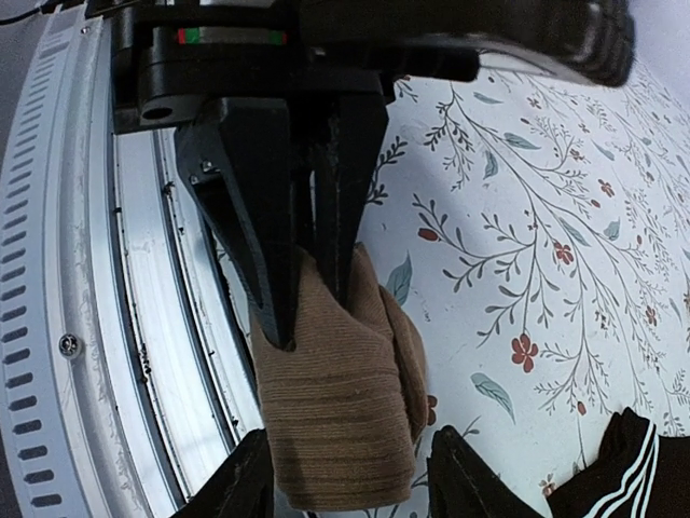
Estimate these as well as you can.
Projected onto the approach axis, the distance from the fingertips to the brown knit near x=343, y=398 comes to 1.2 cm.
